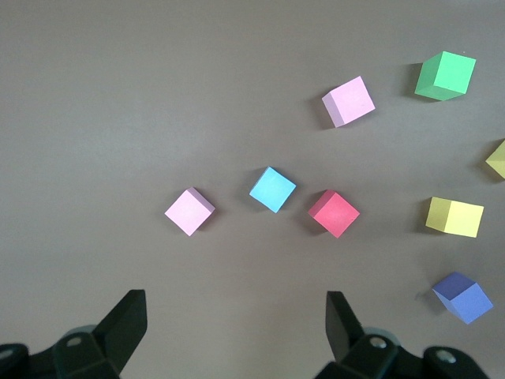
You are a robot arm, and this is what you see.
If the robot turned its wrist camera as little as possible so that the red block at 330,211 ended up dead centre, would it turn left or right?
right
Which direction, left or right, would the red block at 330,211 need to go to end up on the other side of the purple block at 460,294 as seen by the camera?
right
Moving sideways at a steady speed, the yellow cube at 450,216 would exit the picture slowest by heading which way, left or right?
left
